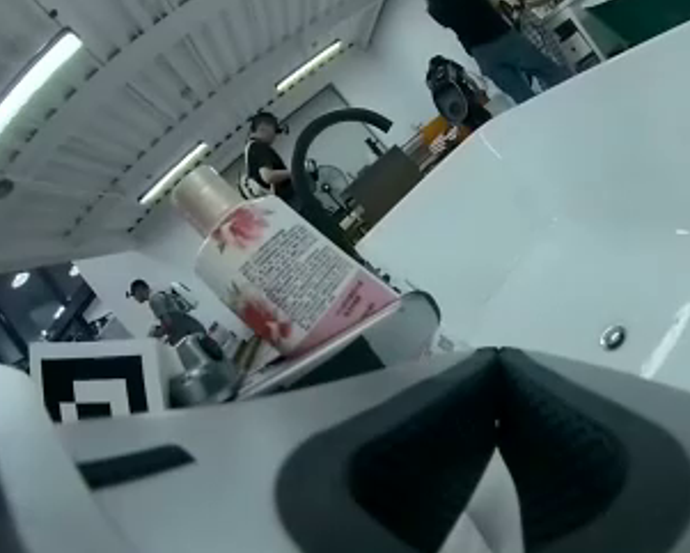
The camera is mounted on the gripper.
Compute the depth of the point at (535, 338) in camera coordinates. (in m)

~0.86 m

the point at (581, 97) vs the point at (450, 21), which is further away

The point at (450, 21)

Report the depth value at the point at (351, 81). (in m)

~5.27 m

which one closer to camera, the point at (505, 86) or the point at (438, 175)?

The point at (438, 175)

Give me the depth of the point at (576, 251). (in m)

~0.91 m

